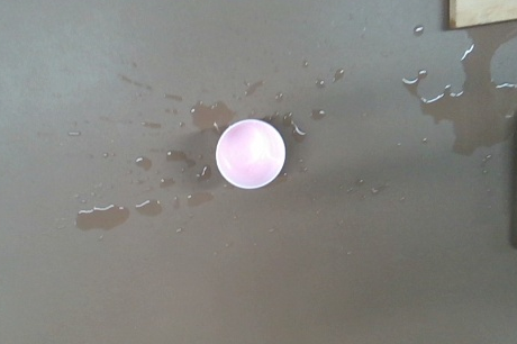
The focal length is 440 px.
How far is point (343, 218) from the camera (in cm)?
60.0
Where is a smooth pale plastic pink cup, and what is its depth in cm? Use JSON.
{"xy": [250, 150], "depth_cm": 53.8}
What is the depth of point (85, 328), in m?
0.64
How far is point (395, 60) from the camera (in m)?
0.54
